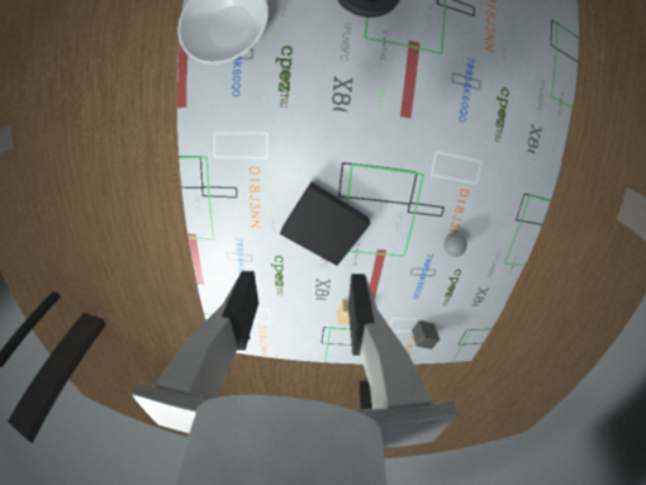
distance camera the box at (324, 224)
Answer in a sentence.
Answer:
The z-distance from the camera to the box at (324, 224) is 39.1 cm.
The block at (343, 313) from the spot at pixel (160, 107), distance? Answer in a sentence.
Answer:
The spot at pixel (160, 107) lies at a distance from the block at (343, 313) of about 139.1 cm.
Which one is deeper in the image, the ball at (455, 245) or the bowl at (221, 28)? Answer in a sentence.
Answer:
In this photo, of the bowl at (221, 28) and the ball at (455, 245), the more distant one is the ball.
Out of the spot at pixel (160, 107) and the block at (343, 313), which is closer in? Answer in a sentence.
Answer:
Between the spot at pixel (160, 107) and the block at (343, 313), the one closer to the camera is the block at (343, 313).
